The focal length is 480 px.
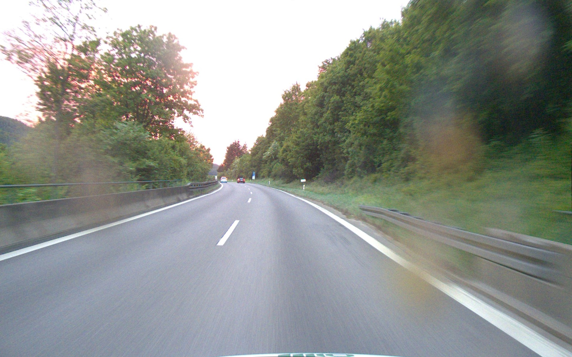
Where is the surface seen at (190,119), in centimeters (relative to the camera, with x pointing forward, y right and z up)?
(4335, -902, 486)

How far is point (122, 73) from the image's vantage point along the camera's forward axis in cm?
4165

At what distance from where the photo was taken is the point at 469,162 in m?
22.9

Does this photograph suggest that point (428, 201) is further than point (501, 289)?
Yes

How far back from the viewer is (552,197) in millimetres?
15106

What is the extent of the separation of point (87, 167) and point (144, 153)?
14.4ft

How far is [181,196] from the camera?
96.9 ft

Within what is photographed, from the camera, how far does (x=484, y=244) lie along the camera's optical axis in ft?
23.8

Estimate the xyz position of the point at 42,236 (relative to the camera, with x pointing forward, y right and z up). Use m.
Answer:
(11.00, -5.67, -1.32)

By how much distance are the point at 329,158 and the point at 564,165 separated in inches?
1597

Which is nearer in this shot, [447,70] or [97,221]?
[97,221]

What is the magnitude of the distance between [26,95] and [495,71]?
27.8 m

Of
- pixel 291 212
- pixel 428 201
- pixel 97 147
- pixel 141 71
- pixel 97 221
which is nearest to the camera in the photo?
pixel 97 221

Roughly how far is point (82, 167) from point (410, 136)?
22.7 meters

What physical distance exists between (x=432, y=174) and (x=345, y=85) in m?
34.6

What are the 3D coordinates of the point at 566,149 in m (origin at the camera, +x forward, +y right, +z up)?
(18.62, 10.69, 0.97)

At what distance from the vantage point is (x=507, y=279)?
6.32 meters

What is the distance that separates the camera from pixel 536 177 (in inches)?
707

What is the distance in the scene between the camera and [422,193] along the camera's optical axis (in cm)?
2207

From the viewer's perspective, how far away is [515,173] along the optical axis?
18.9 m

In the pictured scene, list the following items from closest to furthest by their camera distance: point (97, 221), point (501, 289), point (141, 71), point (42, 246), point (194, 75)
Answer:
point (501, 289) < point (42, 246) < point (97, 221) < point (141, 71) < point (194, 75)

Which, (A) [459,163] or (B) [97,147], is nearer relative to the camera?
(A) [459,163]

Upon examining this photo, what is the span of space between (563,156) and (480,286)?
14.2 metres
